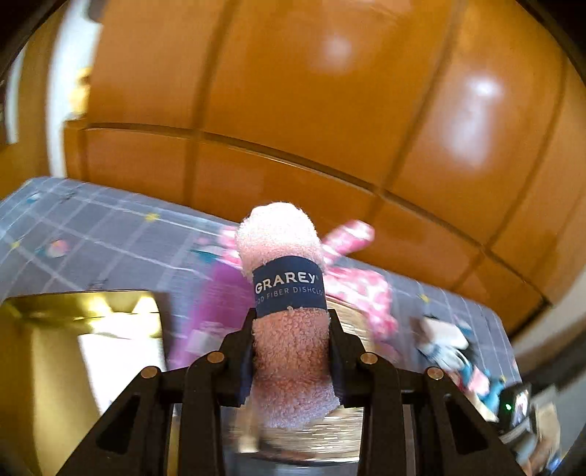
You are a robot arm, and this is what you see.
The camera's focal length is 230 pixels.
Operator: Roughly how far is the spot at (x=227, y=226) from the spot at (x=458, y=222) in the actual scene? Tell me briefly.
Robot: The distance from the spot at (x=227, y=226) to the spot at (x=458, y=222) is 52.2 centimeters.
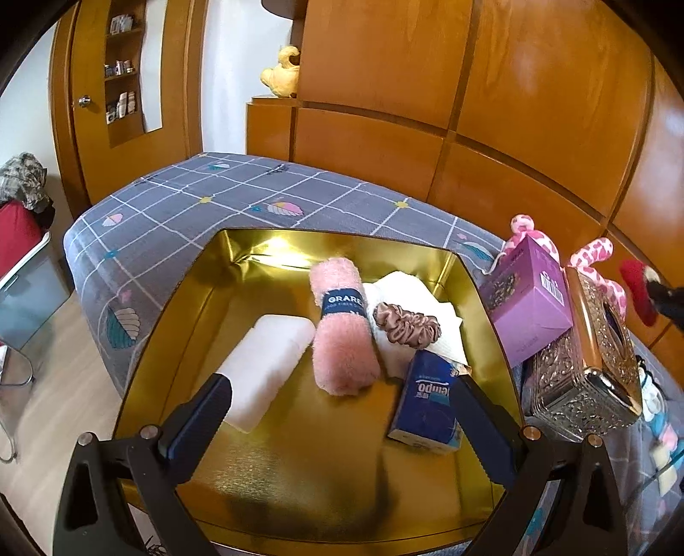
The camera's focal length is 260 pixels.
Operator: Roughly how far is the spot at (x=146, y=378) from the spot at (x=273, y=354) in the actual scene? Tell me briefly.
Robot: The distance from the spot at (x=146, y=378) to the spot at (x=273, y=354) is 10.3 centimeters.
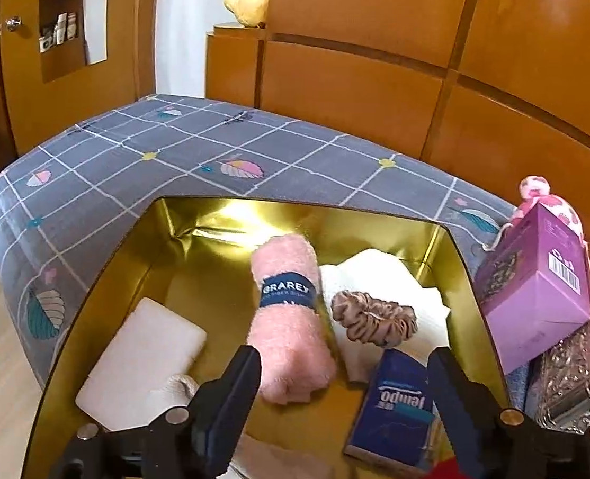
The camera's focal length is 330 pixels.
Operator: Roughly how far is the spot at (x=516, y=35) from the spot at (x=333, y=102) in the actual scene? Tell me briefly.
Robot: The distance from the spot at (x=516, y=35) to the spot at (x=333, y=102) is 35.7 centimeters.
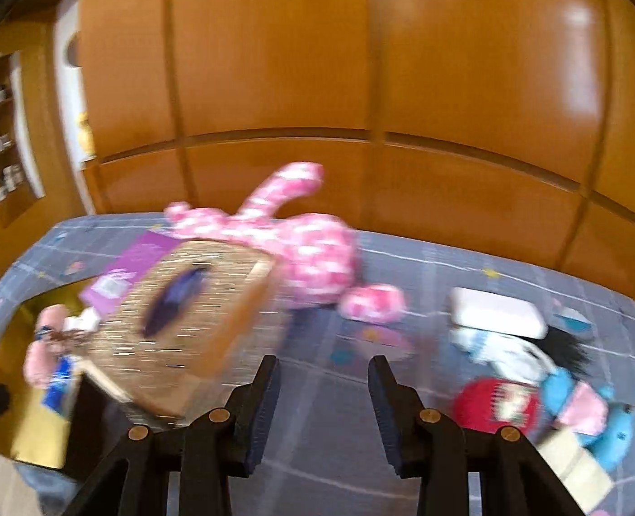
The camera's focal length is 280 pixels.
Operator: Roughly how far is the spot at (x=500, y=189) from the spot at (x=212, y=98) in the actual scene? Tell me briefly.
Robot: The distance from the spot at (x=500, y=189) to the spot at (x=212, y=98) is 51.0 centimeters.
